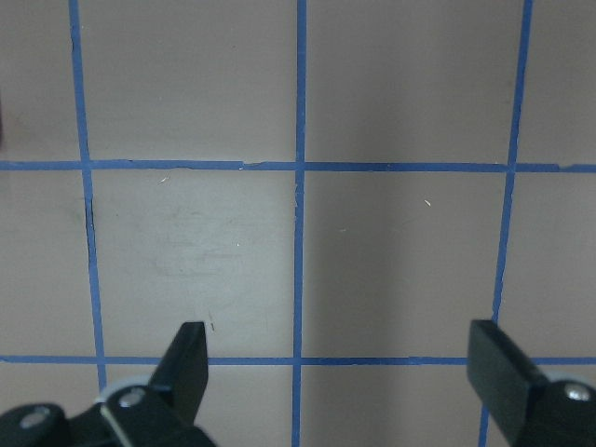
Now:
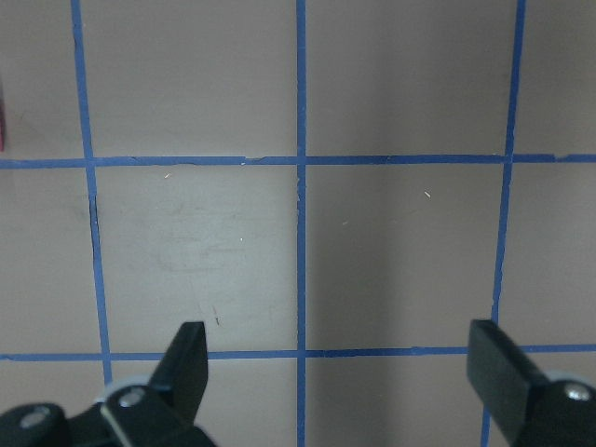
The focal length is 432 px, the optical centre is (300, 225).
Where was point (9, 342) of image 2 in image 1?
[4, 343]
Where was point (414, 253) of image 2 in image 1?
[413, 262]
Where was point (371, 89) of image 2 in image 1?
[372, 95]
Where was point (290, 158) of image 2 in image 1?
[288, 164]
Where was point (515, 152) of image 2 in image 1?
[518, 161]
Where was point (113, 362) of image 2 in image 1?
[107, 366]
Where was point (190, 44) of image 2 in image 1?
[189, 46]
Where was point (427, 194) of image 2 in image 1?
[428, 202]
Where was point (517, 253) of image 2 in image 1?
[518, 264]
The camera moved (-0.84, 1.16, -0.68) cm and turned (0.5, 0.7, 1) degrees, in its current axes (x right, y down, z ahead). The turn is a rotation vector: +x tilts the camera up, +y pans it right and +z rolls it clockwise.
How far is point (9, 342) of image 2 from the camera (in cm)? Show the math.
Match in image 1: (4, 343)
Lens distortion: small
Without the rotation = (4, 343) rotated by (-0.5, -0.7, -1) degrees = (-2, 353)
Disparity in x = -2 − 9 = -11 px
Pixels from centre = -2 − 300 = -302 px
Depth = (focal length × move right − pixels from centre × move ahead) ÷ disparity = (432 × (-0.84) − (-302) × (-0.68)) ÷ (-11) = (-362.88 − 205.36) ÷ (-11) = -568.24 ÷ (-11) = 51.7 cm
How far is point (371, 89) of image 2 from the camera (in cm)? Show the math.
Match in image 1: (372, 95)
Lens distortion: small
Without the rotation = (372, 95) rotated by (-0.5, -0.7, -1) degrees = (364, 98)
Disparity in y = 98 − 89 = 9 px, too small to triangulate
Depth ≈ 48.5 cm
